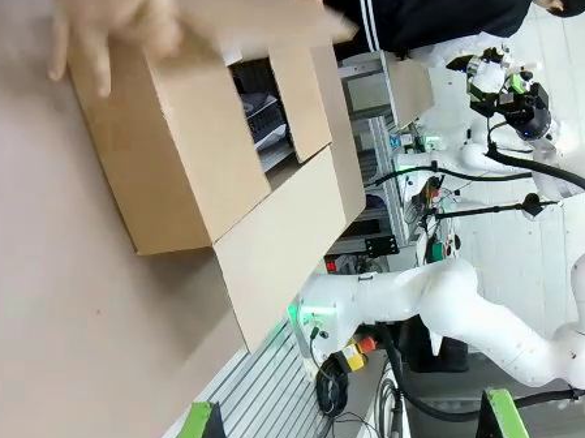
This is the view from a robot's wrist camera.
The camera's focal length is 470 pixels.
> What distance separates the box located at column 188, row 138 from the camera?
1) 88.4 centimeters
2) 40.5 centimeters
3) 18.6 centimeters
2)
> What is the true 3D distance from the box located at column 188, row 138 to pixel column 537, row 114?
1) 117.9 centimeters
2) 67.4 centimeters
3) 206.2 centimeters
2)
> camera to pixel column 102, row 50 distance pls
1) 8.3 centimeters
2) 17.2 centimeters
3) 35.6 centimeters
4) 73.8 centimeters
3)
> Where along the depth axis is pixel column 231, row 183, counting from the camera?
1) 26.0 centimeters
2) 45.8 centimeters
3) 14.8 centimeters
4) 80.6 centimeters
2)
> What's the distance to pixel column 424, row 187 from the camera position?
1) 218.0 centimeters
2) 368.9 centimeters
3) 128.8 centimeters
1)
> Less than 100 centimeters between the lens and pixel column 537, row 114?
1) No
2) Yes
2)
